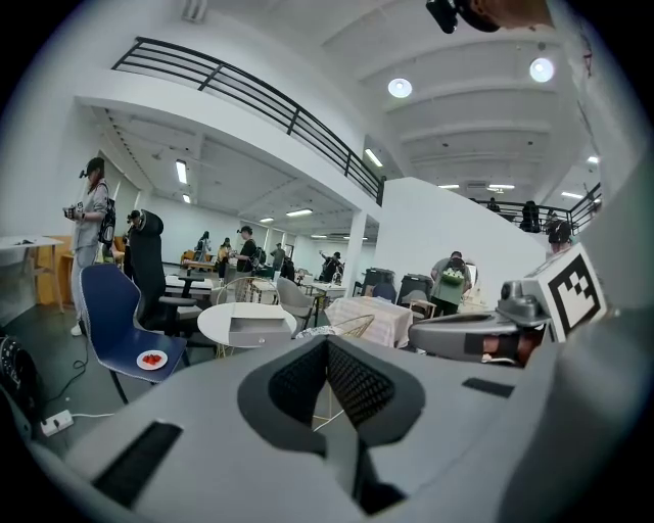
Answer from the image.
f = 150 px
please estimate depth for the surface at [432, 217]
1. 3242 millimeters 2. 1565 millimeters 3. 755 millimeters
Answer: 1
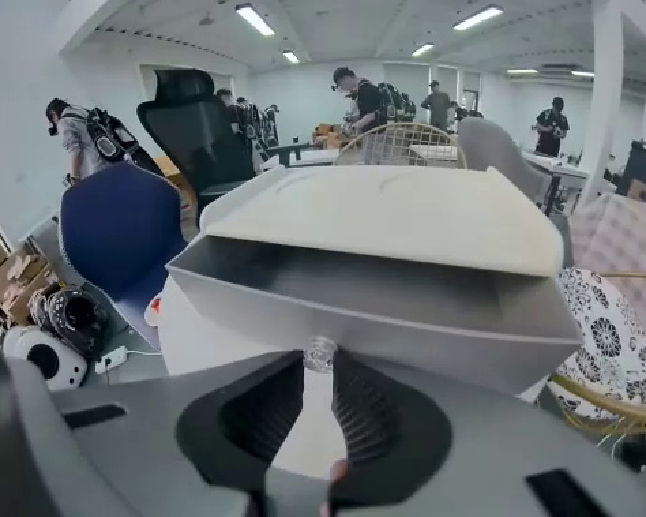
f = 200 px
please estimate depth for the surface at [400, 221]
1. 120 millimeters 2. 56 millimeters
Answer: 1
